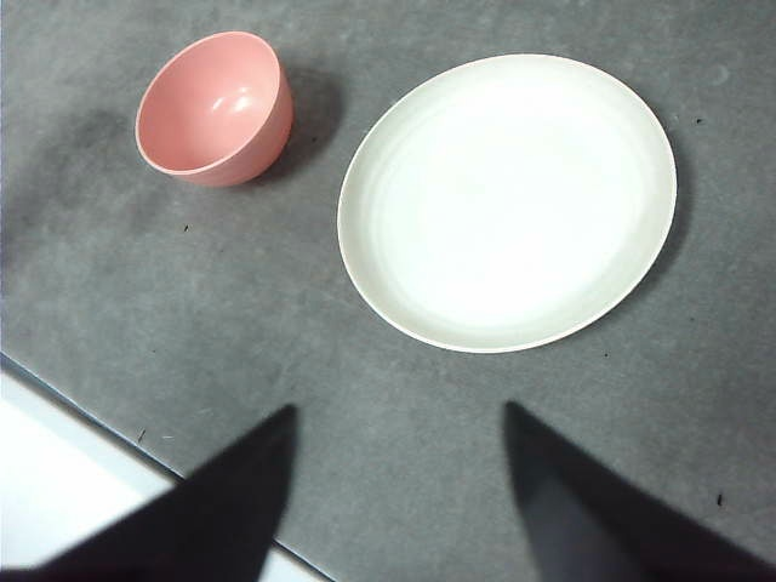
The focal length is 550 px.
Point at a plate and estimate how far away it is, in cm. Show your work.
Location: (507, 200)
Edge pixels: (345, 268), (667, 139)
Apparent span = √((667 - 345)² + (268 - 139)²) = 347 px
Physical span ≈ 20.2 cm
Distance from the camera = focal length · physical span / apparent span = 550 · 20.2 / 347 = 32.0 cm
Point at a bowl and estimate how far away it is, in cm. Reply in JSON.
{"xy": [215, 109], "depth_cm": 44.7}
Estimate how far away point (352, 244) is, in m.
0.357
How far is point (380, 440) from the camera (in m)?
0.325
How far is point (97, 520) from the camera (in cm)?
36.4
